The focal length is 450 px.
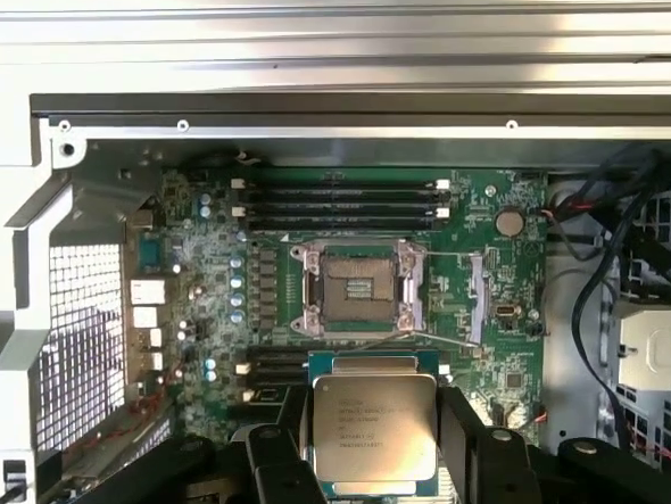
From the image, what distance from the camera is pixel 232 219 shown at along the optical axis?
34.2 centimetres

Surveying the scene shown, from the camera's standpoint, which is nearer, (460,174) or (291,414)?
(291,414)

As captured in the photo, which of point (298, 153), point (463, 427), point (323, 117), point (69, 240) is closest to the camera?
point (463, 427)

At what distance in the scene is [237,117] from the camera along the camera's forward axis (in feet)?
0.62

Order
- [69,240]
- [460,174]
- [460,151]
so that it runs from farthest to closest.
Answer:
[460,174] > [460,151] > [69,240]

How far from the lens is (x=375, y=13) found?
35.7 cm

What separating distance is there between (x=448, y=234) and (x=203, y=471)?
279 mm

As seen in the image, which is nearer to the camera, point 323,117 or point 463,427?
point 463,427

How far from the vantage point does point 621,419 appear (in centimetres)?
32.3

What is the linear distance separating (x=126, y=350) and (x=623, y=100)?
0.32 m

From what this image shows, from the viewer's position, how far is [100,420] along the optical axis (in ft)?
0.89

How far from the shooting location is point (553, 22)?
35.6 cm

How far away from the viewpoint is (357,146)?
0.889 feet

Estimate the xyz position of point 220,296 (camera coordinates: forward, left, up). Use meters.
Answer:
(0.345, 0.089, -0.034)

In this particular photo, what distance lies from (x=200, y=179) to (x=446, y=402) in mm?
271

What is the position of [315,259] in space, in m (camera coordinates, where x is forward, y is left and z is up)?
(0.336, 0.015, -0.006)

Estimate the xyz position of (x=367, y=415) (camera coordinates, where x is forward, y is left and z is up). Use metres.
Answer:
(0.138, -0.010, -0.051)

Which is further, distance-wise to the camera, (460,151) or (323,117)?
(460,151)

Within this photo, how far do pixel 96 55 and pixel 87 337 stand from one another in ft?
0.78

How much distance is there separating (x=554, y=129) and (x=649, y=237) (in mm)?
180

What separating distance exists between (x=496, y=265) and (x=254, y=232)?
18.7 centimetres

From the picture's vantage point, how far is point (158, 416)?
0.32m

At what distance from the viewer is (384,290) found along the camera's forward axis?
0.34 metres
